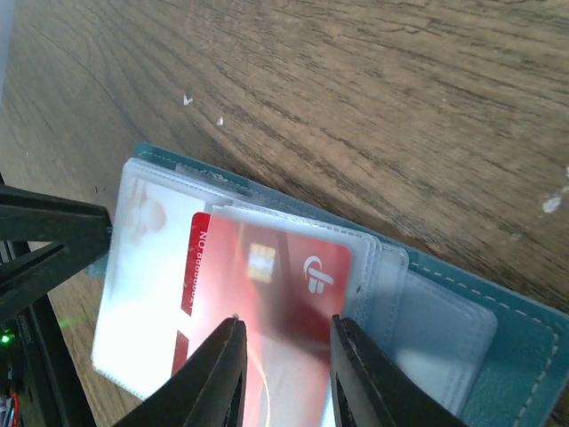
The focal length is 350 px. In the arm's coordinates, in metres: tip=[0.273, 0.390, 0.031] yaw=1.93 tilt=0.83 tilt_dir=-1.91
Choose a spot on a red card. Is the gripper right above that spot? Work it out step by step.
Red card: pixel (277, 279)
Spot straight below the gripper: (299, 334)
Offset right in the image ≈ -0.006 m
Offset up in the image ≈ 0.015 m
Image right, in the arm's axes = (cos(yaw), sin(yaw)) = (cos(1.93), sin(1.93)) = (-0.352, 0.936)
Image up, in the arm's axes = (-sin(yaw), cos(yaw)) = (-0.936, -0.352)
Move = offset right × image right + offset up × image up = -0.006 × (-0.352, 0.936) + 0.015 × (-0.936, -0.352) = (-0.012, -0.011) m
New position = tip + move = (0.273, 0.390) + (-0.012, -0.011) = (0.261, 0.379) m
Length of the move = √((-0.012)² + (-0.011)²) = 0.016 m
Lined up (within 0.02 m)? 0.016 < 0.02, so yes
